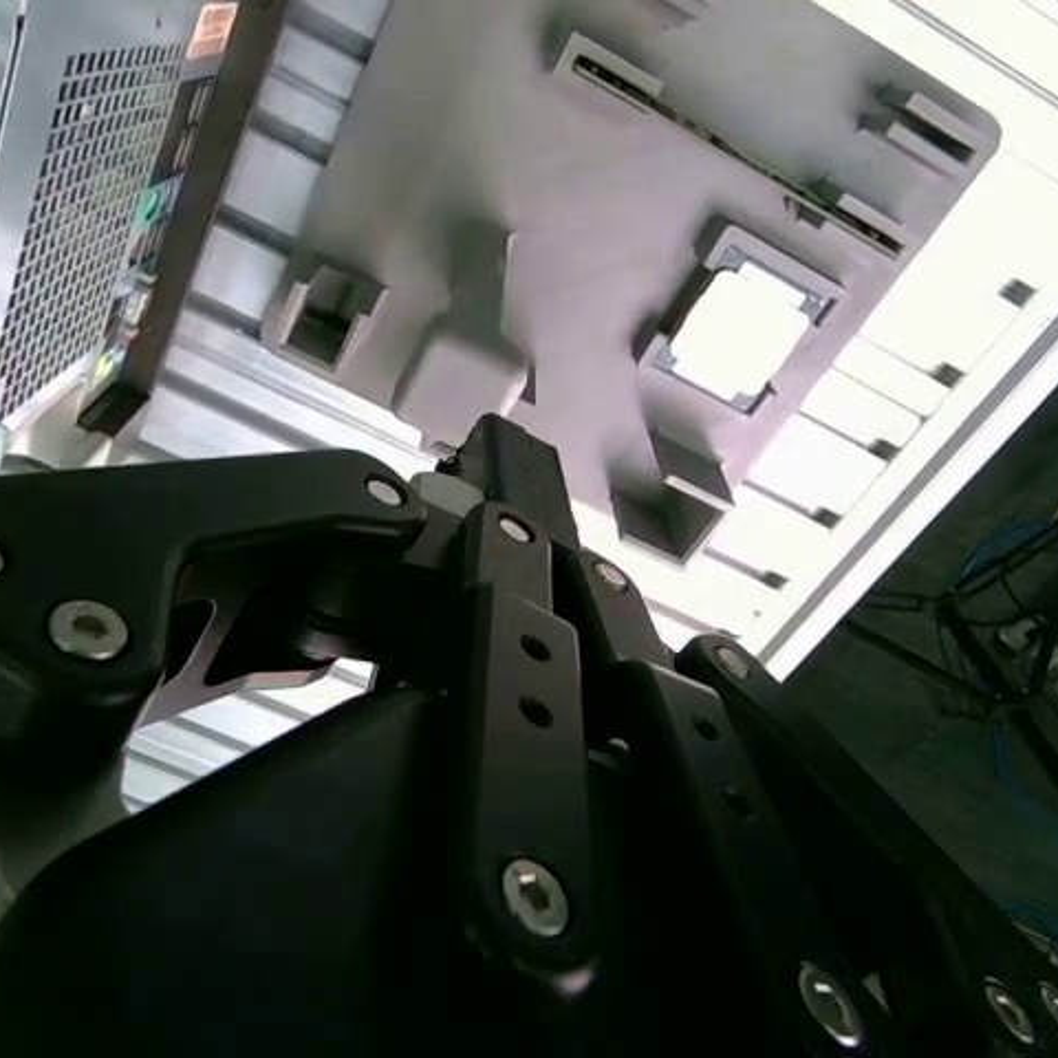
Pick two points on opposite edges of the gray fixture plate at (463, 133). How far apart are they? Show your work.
Real size ≈ 21.6 cm
Edge pixels: (358, 90), (856, 328)
Apparent size = √((856 − 358)² + (328 − 90)²) = 552 px
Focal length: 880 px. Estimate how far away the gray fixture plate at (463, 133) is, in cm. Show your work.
Distance from the camera = focal length × real size ÷ apparent size = 880 × 21.6 ÷ 552 = 34.4 cm
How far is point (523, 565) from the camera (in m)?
0.117
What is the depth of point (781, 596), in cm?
43.0
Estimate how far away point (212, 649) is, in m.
0.105
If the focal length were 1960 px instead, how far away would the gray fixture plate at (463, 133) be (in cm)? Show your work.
Distance from the camera = focal length × real size ÷ apparent size = 1960 × 21.6 ÷ 552 = 76.7 cm
